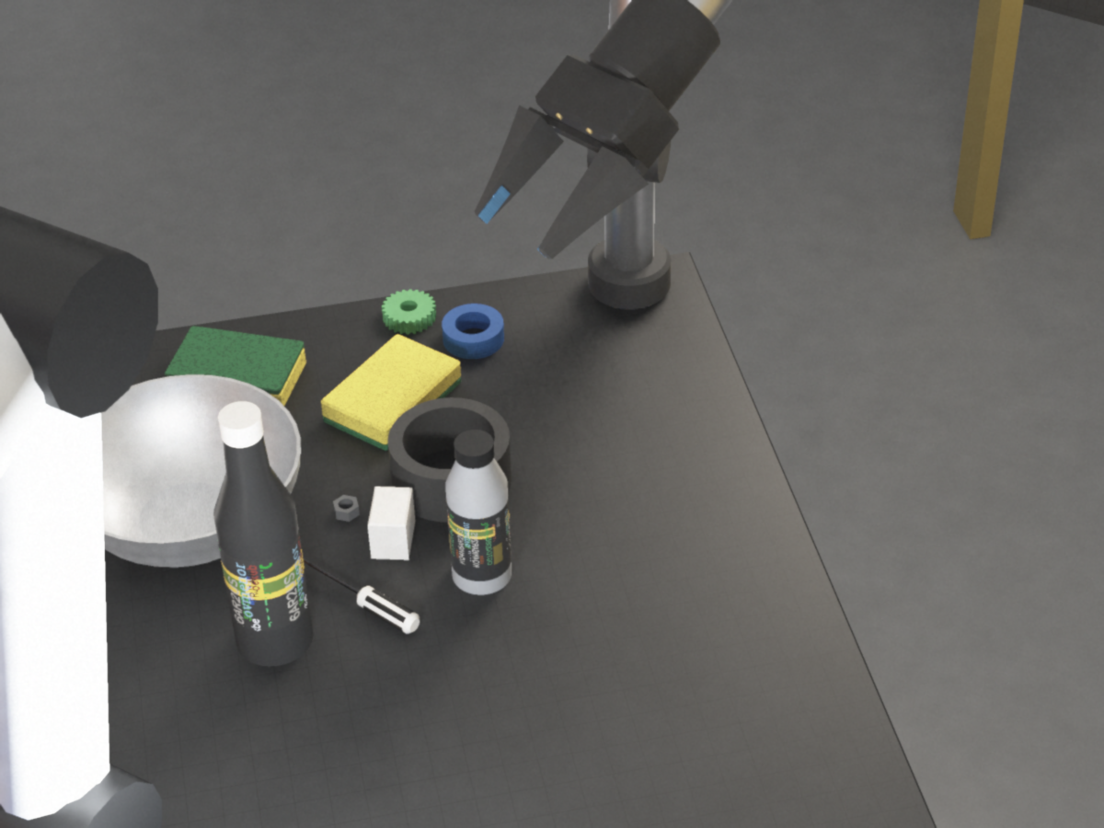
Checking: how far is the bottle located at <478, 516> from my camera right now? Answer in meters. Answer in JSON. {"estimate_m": 1.65}
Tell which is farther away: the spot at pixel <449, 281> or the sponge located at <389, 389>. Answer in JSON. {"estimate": "spot at pixel <449, 281>"}
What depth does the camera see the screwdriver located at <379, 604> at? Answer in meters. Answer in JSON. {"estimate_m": 1.68}
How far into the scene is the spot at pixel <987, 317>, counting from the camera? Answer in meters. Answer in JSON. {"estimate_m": 3.41}
